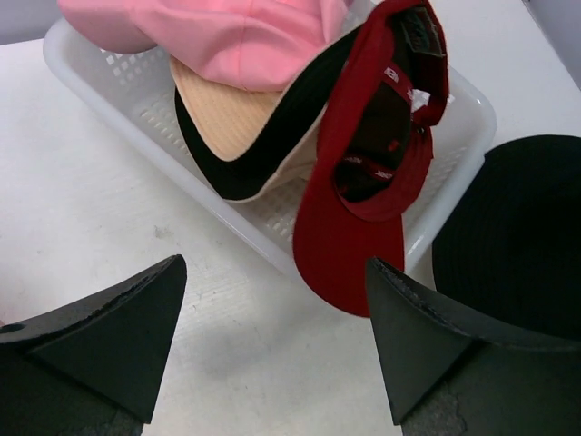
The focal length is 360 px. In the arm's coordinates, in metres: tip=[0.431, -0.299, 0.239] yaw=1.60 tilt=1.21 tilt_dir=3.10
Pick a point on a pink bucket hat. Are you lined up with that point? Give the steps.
Pink bucket hat: pixel (245, 44)
Spot straight below the gripper: (244, 307)
Error right in the picture ~ -0.019 m
Error up in the picture ~ 0.181 m
Picture right, in the arm's axes = (cos(yaw), sin(yaw)) = (cos(1.60), sin(1.60)) = (-0.029, 1.000)
Picture up, in the arm's axes = (-sin(yaw), cos(yaw)) = (-1.000, -0.029)
Move = error right * picture right + error up * picture up = -0.019 * (-0.029, 1.000) + 0.181 * (-1.000, -0.029) = (-0.180, -0.024) m
Goal = tip + move = (0.431, -0.299) + (-0.180, -0.024) = (0.251, -0.323) m
Length of the move = sqrt((-0.180)**2 + (-0.024)**2) = 0.182 m
Lined up (within 0.02 m)? 0.182 >= 0.02, so no
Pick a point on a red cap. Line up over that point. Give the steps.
Red cap: pixel (339, 232)
Spot straight below the gripper: (244, 307)
Error right in the picture ~ 0.050 m
Error up in the picture ~ 0.038 m
Picture right, in the arm's axes = (cos(yaw), sin(yaw)) = (cos(1.60), sin(1.60)) = (-0.029, 1.000)
Picture up, in the arm's axes = (-sin(yaw), cos(yaw)) = (-1.000, -0.029)
Move = error right * picture right + error up * picture up = 0.050 * (-0.029, 1.000) + 0.038 * (-1.000, -0.029) = (-0.039, 0.049) m
Goal = tip + move = (0.431, -0.299) + (-0.039, 0.049) = (0.392, -0.250) m
Length of the move = sqrt((-0.039)**2 + 0.049**2) = 0.063 m
Lined up before moving (within 0.02 m)? 0.063 >= 0.02, so no
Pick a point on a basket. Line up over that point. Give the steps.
Basket: pixel (128, 88)
Spot straight below the gripper: (244, 307)
Error right in the picture ~ -0.134 m
Error up in the picture ~ 0.215 m
Picture right, in the arm's axes = (cos(yaw), sin(yaw)) = (cos(1.60), sin(1.60)) = (-0.029, 1.000)
Picture up, in the arm's axes = (-sin(yaw), cos(yaw)) = (-1.000, -0.029)
Move = error right * picture right + error up * picture up = -0.134 * (-0.029, 1.000) + 0.215 * (-1.000, -0.029) = (-0.211, -0.140) m
Goal = tip + move = (0.431, -0.299) + (-0.211, -0.140) = (0.220, -0.439) m
Length of the move = sqrt((-0.211)**2 + (-0.140)**2) = 0.253 m
Lined up before moving (within 0.02 m)? 0.253 >= 0.02, so no
